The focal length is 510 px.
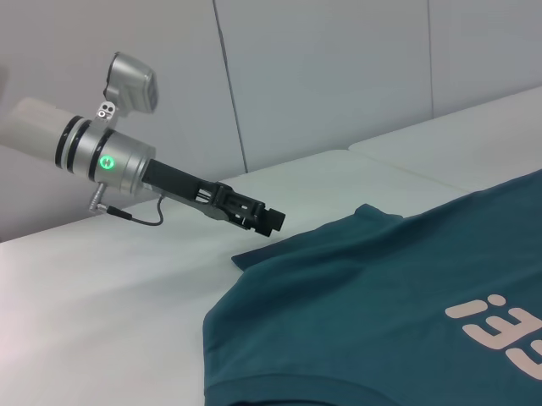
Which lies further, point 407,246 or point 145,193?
point 145,193

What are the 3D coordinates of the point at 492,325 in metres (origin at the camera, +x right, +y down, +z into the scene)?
(0.164, 0.092, 0.394)

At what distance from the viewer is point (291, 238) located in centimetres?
60.3

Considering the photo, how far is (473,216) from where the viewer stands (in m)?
0.572

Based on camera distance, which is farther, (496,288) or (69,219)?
(69,219)

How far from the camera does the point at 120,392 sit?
1.331 ft

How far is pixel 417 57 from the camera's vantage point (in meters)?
0.951

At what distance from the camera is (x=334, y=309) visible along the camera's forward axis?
450 mm

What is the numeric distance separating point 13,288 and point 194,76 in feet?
1.348

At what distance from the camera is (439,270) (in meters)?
0.481

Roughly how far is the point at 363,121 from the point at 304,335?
60.9 centimetres

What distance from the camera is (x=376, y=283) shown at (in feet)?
1.565

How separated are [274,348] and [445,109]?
750mm

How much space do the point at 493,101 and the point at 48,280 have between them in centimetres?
87.4

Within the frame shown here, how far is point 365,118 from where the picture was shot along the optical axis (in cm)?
95.4

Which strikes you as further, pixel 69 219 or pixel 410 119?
pixel 410 119

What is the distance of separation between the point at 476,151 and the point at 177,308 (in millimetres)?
512

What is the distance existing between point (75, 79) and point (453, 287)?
0.596 meters

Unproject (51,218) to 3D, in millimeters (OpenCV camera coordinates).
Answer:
(-348, 22, 802)

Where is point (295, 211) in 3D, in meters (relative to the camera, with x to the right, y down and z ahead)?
(0.025, 0.009, 0.684)

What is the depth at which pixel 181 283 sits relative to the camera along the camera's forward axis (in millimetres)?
552

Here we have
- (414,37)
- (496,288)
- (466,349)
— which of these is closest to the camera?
(466,349)

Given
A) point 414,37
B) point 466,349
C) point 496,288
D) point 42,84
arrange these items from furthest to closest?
point 414,37
point 42,84
point 496,288
point 466,349
